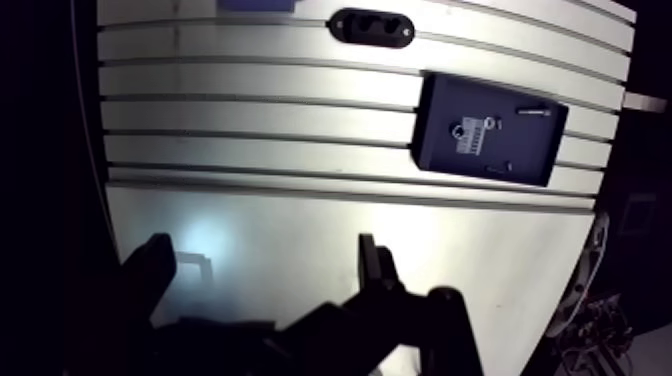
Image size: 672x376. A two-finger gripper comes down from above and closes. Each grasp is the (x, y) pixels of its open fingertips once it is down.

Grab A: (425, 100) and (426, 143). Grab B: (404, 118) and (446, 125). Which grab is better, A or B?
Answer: B

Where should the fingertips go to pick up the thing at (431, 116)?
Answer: [[498, 100], [502, 78]]

